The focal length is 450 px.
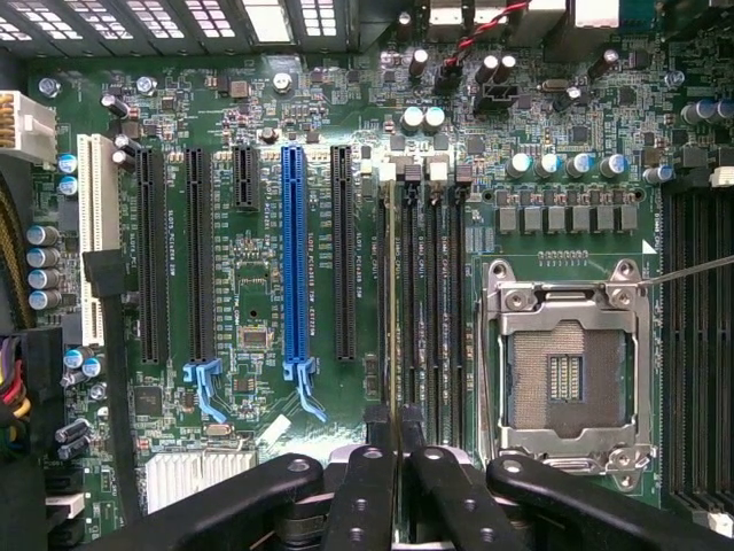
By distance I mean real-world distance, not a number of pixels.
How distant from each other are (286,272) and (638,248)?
153mm

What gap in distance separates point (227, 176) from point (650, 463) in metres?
0.23

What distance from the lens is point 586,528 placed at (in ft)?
0.28

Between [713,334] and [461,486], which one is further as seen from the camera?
[713,334]

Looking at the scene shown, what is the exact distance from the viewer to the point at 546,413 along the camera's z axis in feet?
0.64

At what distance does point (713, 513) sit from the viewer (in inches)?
7.27

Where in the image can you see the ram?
(392,299)

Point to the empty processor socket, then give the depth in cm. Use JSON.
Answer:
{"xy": [568, 373], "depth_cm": 19.5}

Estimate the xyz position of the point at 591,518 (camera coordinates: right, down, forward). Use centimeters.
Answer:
(4.3, 4.5, 8.5)

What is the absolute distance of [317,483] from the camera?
3.82 inches

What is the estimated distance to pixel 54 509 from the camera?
0.19 meters

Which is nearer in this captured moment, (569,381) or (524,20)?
(524,20)

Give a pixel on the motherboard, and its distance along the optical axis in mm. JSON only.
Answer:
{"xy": [251, 310], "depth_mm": 195}

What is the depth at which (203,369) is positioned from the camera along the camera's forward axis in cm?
18.2

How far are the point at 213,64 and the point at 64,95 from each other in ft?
0.22

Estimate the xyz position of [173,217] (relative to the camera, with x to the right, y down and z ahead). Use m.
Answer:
(-0.083, -0.028, 0.195)

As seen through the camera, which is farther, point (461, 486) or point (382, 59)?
point (382, 59)

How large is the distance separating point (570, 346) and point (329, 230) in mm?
116

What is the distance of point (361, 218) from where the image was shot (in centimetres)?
19.5

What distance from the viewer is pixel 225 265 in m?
0.20
